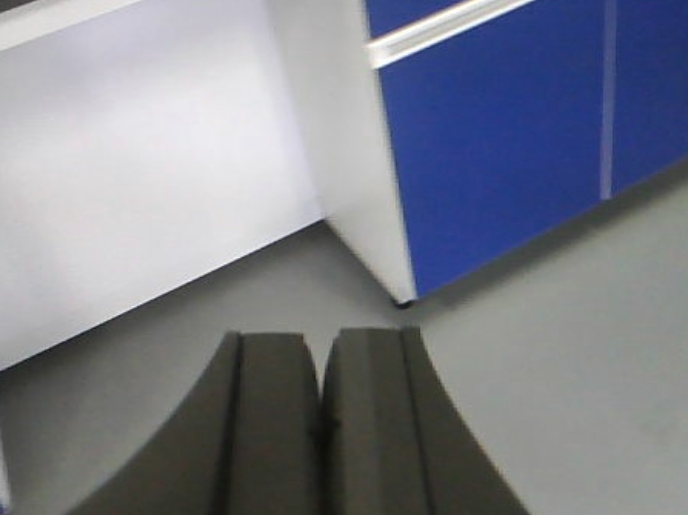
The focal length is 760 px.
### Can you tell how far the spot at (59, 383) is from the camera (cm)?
133.9 cm.

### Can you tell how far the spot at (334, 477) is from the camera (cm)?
8.4 cm.

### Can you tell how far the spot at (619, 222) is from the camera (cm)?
137.3 cm.

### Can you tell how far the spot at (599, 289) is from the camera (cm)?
126.7 cm.

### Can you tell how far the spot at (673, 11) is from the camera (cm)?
113.5 cm.

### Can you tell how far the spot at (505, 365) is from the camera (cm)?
119.6 cm.

